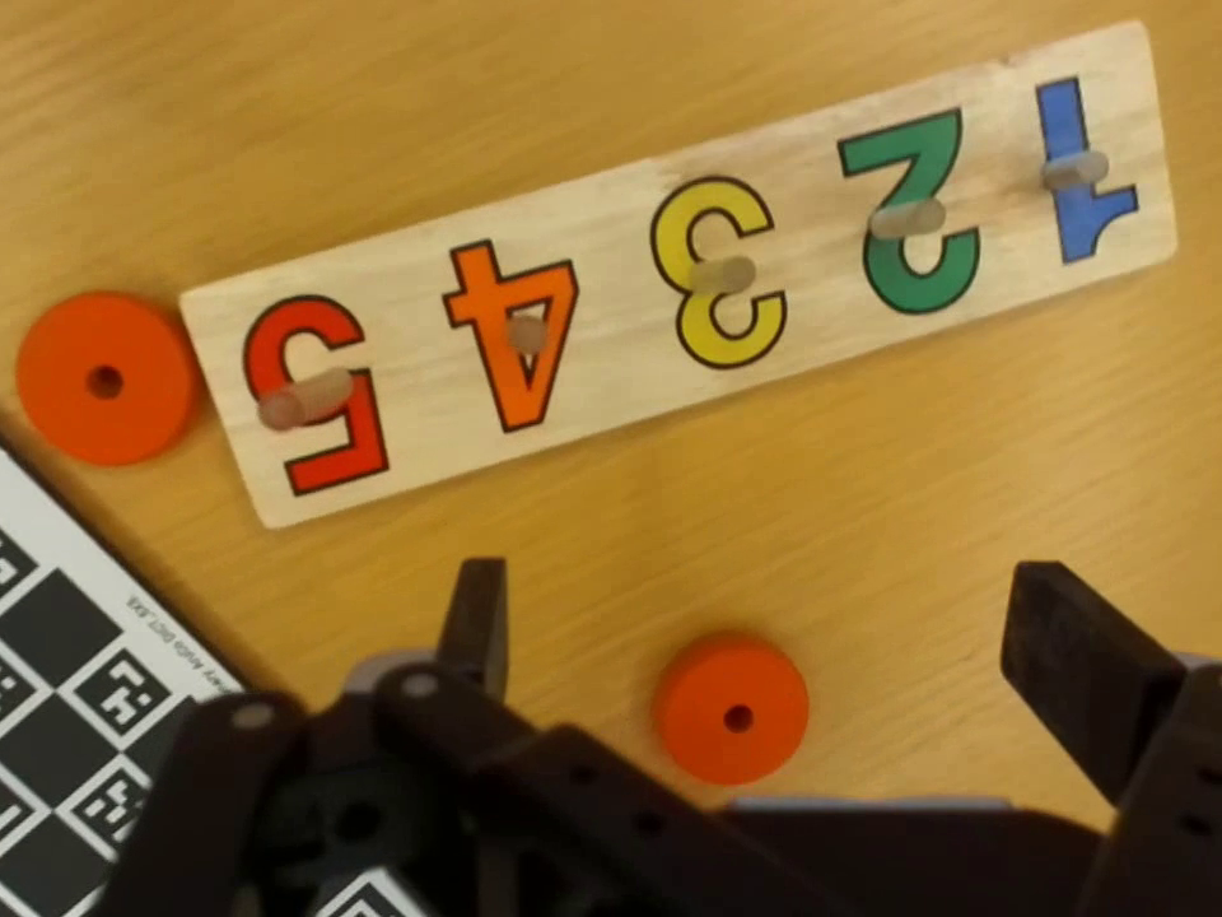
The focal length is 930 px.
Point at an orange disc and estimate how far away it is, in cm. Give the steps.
Pixel: (107, 364)
Opposite edges: (17, 379), (196, 379)
Size in the image = 196 - 17 = 179 px
Real size ~ 3.6 cm
Distance = focal length * real size / size in the image = 930 * 3.6 / 179 = 18.7 cm
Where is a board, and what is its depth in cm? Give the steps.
Pixel: (391, 307)
Opposite edges: (218, 413), (1161, 136)
Size in the image = sqrt((1161 - 218)**2 + (413 - 136)**2) = 983 px
Real size ~ 21.3 cm
Distance = focal length * real size / size in the image = 930 * 21.3 / 983 = 20.2 cm
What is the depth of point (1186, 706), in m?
0.109
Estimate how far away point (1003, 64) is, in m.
0.199
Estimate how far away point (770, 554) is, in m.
0.227
